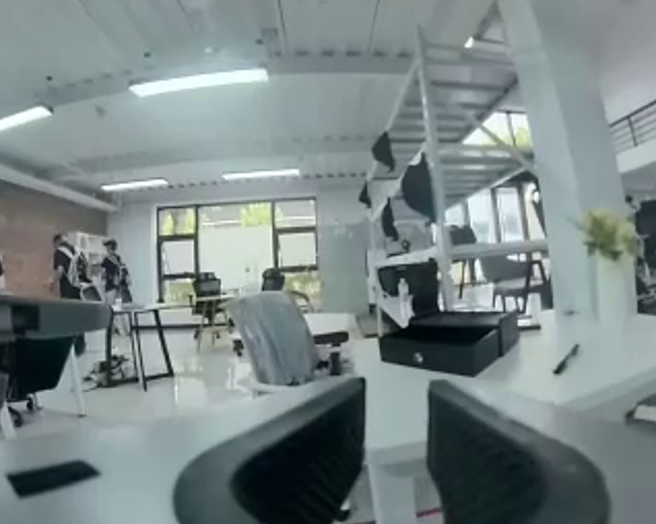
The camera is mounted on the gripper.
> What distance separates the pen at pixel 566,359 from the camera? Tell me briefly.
About 1.5 ft.
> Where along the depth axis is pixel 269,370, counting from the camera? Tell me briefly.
4.2 ft or so.
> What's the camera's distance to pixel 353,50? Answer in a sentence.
The depth is 8.0 ft.
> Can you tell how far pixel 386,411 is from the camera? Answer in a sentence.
Its depth is about 1.5 ft.
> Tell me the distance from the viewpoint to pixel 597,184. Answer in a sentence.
I'd estimate 2.7 ft.
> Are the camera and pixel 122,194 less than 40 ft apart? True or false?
True.
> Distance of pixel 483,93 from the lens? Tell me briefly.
Approximately 4.6 ft.
